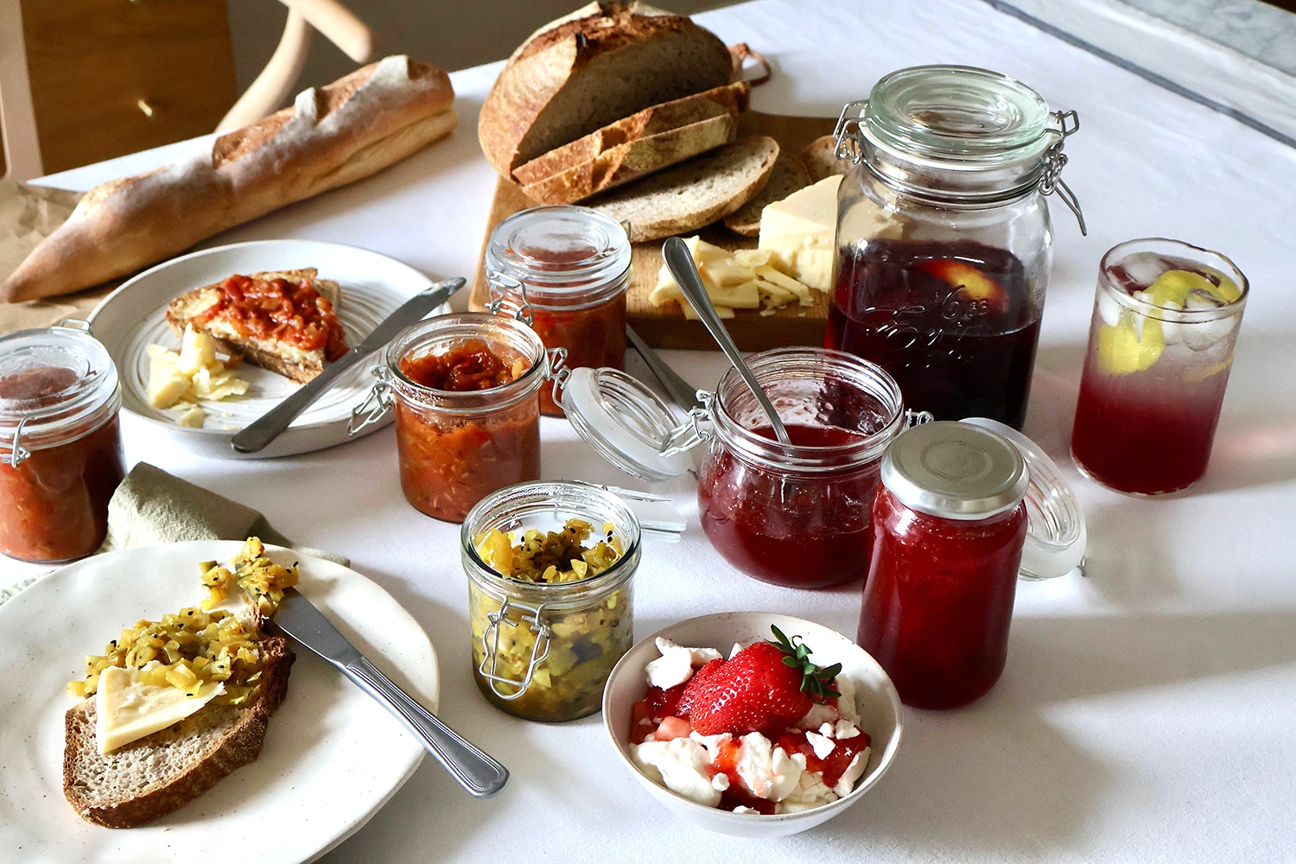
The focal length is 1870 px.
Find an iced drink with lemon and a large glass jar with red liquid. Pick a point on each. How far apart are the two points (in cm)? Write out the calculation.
Iced drink with lemon: pixel (1156, 365), depth ≈ 91.2 cm
Large glass jar with red liquid: pixel (948, 235), depth ≈ 93.0 cm
Gap in the image plane ≈ 11.9 cm
Depth gap = 93.0 - 91.2 = 1.8 cm
Straight-line distance = √(gap in the image plane² + depth gap²) = √(11.9² + 1.8²) = 12.0 cm
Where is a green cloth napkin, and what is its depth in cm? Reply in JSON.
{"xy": [184, 514], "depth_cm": 90.2}
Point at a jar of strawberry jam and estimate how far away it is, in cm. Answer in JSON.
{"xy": [757, 469], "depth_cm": 87.0}
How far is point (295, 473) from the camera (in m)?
0.980
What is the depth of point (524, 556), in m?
0.815
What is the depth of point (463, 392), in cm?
90.0
